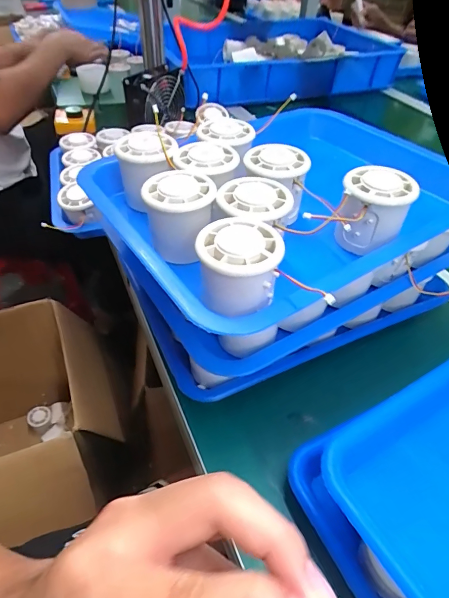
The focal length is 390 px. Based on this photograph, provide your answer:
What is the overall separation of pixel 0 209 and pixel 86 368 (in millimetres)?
461

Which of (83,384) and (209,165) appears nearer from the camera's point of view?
(209,165)

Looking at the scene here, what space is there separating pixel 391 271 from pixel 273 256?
0.188 meters

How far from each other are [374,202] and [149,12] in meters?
0.792

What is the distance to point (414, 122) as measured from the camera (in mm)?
1501

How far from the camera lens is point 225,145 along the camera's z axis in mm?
363

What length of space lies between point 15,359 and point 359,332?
855mm

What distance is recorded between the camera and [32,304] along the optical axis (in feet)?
2.864

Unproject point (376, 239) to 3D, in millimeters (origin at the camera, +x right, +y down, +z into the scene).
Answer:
(125, -49, 320)

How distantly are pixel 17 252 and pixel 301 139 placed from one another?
747 millimetres

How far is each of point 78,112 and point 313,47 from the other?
2.368ft

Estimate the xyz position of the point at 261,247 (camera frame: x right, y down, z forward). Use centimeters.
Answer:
(2.4, -3.3, 25.0)

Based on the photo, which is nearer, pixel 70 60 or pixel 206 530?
pixel 206 530

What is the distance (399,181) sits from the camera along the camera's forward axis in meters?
0.314

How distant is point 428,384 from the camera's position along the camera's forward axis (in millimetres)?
286

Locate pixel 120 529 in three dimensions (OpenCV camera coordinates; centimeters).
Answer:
(-3.9, 8.6, 14.4)

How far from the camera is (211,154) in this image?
1.126 ft

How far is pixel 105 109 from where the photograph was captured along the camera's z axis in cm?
77.2

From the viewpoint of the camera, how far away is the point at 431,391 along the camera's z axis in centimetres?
28.4

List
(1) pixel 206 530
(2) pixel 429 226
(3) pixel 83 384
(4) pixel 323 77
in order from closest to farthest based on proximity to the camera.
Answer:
1. (1) pixel 206 530
2. (2) pixel 429 226
3. (4) pixel 323 77
4. (3) pixel 83 384

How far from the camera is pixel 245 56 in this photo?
93.6 centimetres

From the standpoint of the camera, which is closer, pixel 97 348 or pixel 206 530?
pixel 206 530

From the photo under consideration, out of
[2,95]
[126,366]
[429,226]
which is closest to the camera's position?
[429,226]
